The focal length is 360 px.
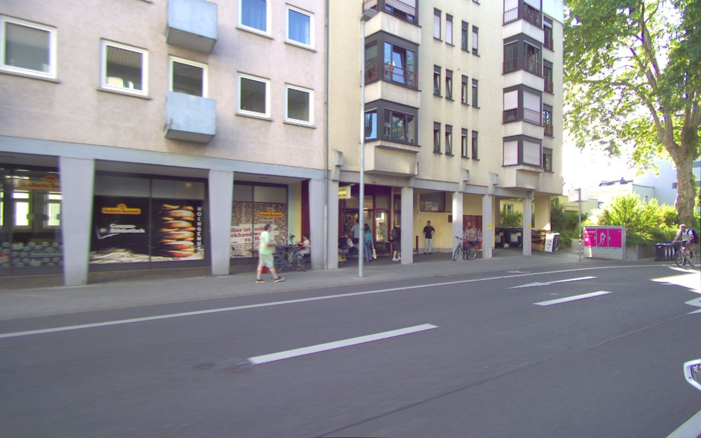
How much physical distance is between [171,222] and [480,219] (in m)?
14.9

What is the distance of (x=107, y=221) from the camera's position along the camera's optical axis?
1267 cm

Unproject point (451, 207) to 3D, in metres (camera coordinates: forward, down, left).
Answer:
(18.12, -0.68, -4.93)

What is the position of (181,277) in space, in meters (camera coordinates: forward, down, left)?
(10.65, 1.60, 5.08)

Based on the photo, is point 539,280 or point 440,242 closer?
point 539,280

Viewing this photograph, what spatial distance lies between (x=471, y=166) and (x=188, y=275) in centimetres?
1429

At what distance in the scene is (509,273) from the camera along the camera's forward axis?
11.8 meters

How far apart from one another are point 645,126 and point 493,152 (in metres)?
31.5

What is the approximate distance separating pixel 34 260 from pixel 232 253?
6279 mm

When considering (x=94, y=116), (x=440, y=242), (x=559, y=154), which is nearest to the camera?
(x=94, y=116)

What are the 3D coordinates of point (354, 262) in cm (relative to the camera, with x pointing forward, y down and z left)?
(1469, 163, -5)

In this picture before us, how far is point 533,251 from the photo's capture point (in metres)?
20.5

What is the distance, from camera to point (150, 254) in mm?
13397

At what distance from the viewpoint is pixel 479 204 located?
22.8 m

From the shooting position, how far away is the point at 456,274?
1183 cm

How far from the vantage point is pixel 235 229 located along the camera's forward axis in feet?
49.5

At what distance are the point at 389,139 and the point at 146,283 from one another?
9.68 metres

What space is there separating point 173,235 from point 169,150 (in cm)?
400

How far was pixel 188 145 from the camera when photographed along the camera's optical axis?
37.2 ft

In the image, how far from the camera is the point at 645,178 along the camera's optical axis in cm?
5873

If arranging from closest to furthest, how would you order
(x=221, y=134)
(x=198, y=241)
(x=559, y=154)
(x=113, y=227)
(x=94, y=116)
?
(x=94, y=116) < (x=221, y=134) < (x=113, y=227) < (x=198, y=241) < (x=559, y=154)

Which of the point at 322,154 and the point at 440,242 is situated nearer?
the point at 322,154

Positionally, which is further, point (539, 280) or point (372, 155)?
point (372, 155)
